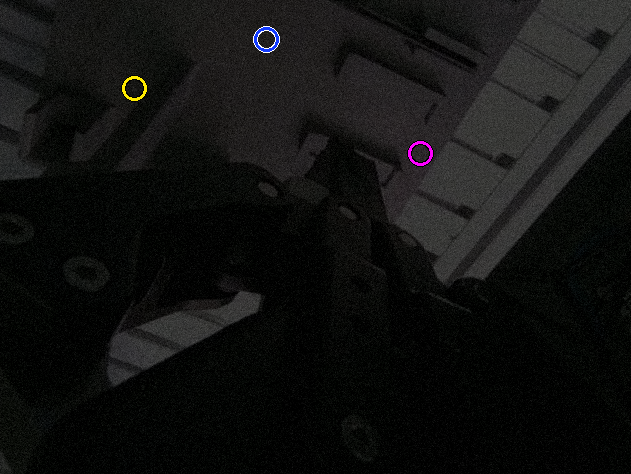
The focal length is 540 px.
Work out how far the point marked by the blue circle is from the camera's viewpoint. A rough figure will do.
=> 0.27 meters
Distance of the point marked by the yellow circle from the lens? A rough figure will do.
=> 0.29 meters
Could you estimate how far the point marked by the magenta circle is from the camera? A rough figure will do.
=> 0.30 meters
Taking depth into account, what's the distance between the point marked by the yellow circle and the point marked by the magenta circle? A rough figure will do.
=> 0.16 meters
